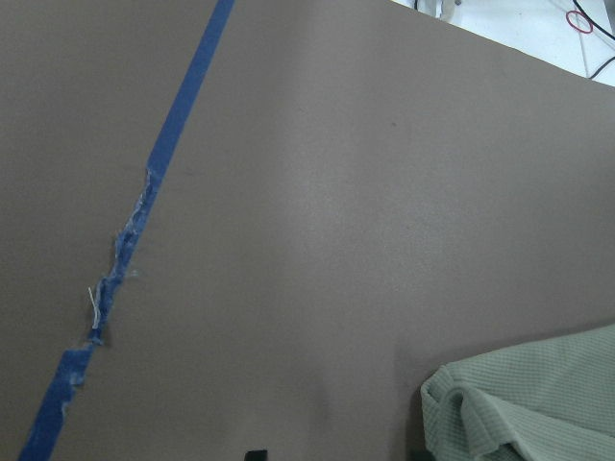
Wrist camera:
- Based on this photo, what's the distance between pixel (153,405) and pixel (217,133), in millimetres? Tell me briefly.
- About 137 millimeters, straight-line.
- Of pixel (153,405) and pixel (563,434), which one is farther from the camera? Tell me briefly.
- Pixel (563,434), I'd say.
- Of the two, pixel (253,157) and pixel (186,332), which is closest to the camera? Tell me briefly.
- Pixel (186,332), it seems.
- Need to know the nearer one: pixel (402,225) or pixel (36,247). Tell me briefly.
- Pixel (36,247), by the look of it.
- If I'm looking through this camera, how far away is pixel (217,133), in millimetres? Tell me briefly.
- About 239 millimeters from the camera.
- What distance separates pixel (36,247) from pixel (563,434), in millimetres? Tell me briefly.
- Roughly 256 millimeters in a straight line.
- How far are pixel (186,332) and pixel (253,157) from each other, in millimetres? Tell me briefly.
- About 98 millimeters, straight-line.
